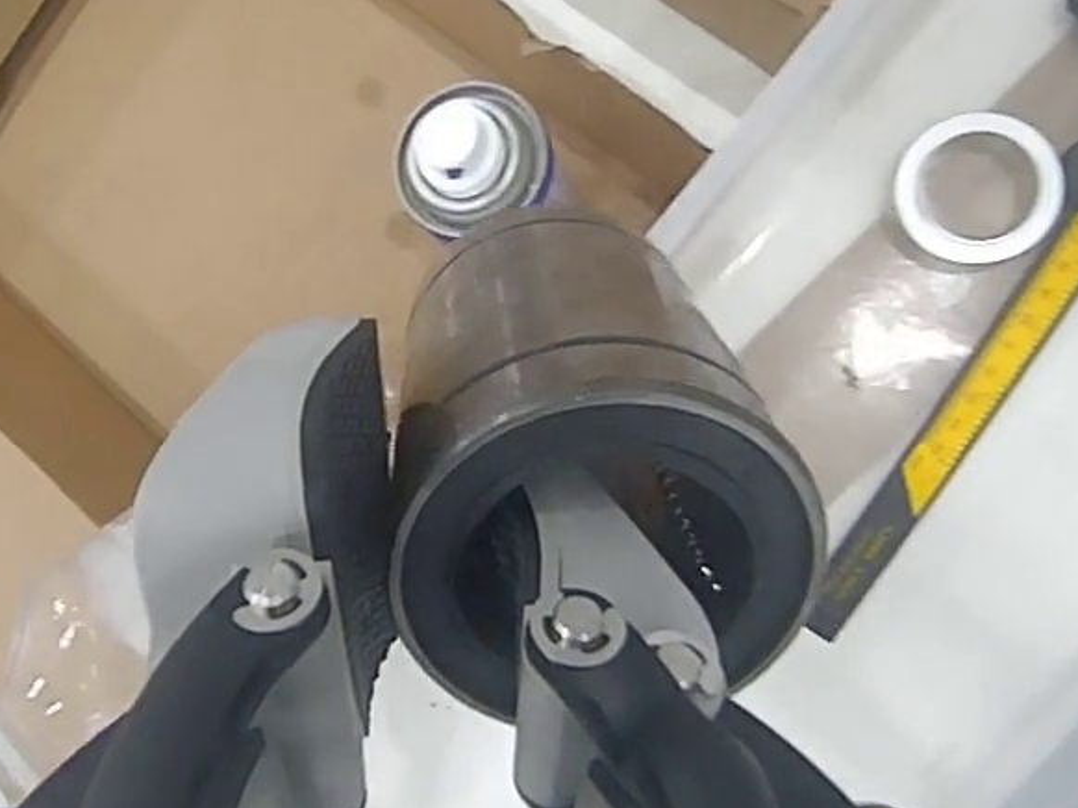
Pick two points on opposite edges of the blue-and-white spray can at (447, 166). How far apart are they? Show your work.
Physical span ~ 4.3 cm
Edge pixels: (396, 189), (542, 125)
Span in pixels = sqrt((542 - 396)**2 + (189 - 125)**2) = 159 px
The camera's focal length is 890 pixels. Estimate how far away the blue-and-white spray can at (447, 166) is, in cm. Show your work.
Distance from the camera = focal length * physical span / span in pixels = 890 * 4.3 / 159 = 24.1 cm
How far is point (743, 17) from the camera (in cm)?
27.8
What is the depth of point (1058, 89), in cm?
28.4
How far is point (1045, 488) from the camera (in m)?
0.28
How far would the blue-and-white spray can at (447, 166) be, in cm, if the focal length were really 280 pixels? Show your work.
Distance from the camera = focal length * physical span / span in pixels = 280 * 4.3 / 159 = 7.6 cm
